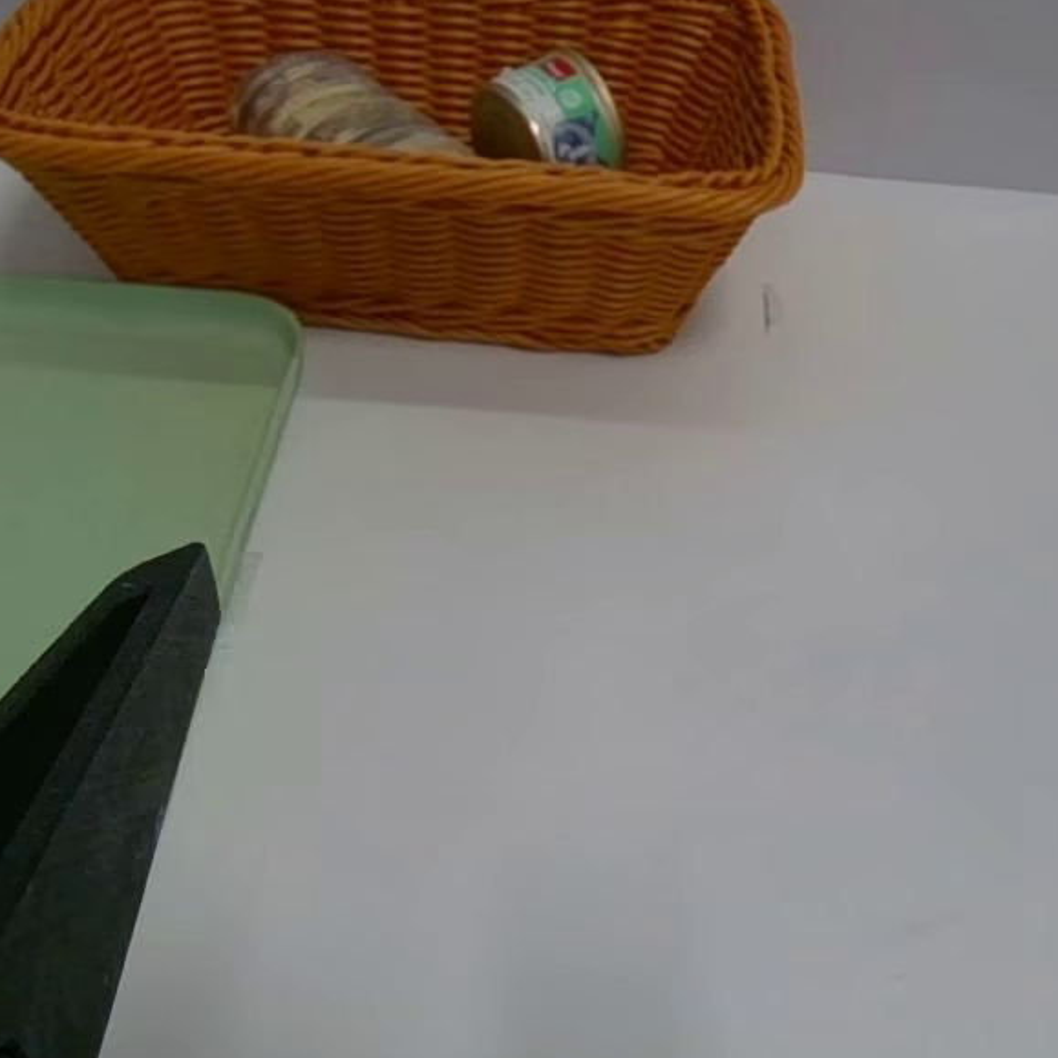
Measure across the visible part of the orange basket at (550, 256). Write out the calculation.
Actual size ≈ 26.9 cm
Opposite edges: (2, 159), (803, 159)
Size in the image = 803 − 2 = 801 px
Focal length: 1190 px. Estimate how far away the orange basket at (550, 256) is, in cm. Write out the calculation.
Depth = focal length × actual size / size in the image = 1190 × 26.9 / 801 = 40.0 cm
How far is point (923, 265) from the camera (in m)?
0.539
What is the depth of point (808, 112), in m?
0.569
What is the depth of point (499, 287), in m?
0.442
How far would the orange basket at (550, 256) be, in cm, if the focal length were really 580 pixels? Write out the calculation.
Depth = focal length × actual size / size in the image = 580 × 26.9 / 801 = 19.5 cm
